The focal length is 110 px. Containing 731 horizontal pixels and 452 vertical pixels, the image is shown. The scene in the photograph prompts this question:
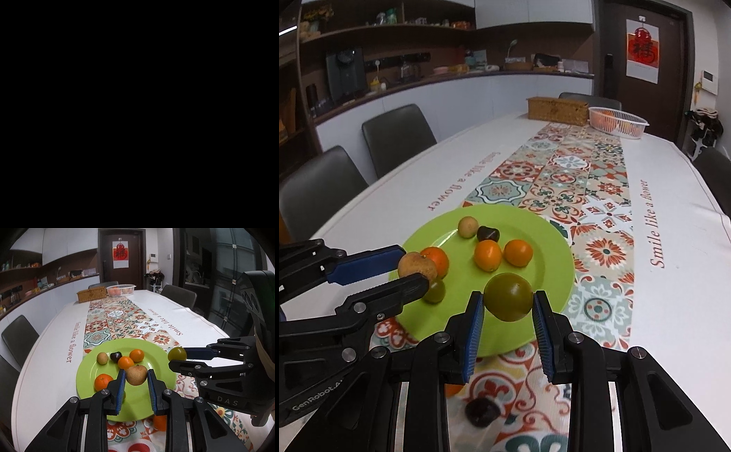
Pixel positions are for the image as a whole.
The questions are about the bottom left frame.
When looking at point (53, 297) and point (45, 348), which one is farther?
point (53, 297)

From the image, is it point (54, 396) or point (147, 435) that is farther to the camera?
point (54, 396)

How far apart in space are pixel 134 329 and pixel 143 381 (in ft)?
0.933

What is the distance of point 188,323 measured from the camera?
16.69 inches

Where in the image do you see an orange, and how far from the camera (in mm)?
[159, 422], 125 mm

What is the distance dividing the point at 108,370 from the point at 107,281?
2224 mm

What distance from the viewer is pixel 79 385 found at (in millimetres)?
184

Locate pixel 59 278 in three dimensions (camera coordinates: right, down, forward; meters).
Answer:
(-1.403, -1.210, 1.257)

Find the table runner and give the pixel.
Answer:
(120,321)

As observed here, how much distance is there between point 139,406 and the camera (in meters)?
0.160

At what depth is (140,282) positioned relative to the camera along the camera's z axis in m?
2.087

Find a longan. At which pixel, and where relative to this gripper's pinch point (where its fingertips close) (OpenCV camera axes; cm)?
(102, 358), offset (-7.8, -0.3, 10.7)

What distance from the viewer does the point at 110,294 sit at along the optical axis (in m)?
0.827

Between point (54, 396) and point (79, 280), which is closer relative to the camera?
point (54, 396)

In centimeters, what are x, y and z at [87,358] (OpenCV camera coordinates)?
(-12.2, 3.5, 24.2)

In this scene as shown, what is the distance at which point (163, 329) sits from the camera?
0.384 m

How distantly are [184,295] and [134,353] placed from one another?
61.7 cm

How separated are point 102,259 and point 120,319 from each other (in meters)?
2.048

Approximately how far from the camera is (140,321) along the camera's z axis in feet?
1.425

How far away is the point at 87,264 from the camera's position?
137.8 centimetres
